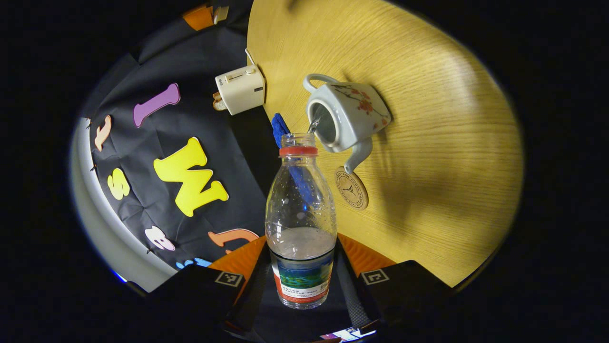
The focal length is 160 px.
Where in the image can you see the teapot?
[349,119]

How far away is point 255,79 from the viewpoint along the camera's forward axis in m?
0.386

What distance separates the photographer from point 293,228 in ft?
0.324

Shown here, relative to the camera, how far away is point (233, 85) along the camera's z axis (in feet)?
1.224

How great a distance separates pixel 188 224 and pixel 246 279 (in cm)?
82.8

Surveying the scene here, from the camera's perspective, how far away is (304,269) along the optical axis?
94 millimetres

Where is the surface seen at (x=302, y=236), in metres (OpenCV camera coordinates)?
(-0.001, 0.051, 0.098)

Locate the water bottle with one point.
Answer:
(300, 224)

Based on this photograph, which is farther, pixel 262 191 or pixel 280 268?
pixel 262 191

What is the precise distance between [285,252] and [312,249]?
2.0cm

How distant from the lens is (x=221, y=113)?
55.6 centimetres

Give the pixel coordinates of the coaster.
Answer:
(350, 188)

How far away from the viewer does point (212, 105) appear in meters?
0.533

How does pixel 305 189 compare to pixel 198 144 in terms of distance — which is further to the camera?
pixel 198 144

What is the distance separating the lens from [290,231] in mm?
99

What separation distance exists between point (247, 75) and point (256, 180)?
48.8cm

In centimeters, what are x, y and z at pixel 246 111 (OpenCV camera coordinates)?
(-25.9, -31.8, 59.5)

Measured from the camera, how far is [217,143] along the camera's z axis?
1.891 ft

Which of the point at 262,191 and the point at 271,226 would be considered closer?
the point at 271,226

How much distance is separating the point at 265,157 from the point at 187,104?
20.16 inches
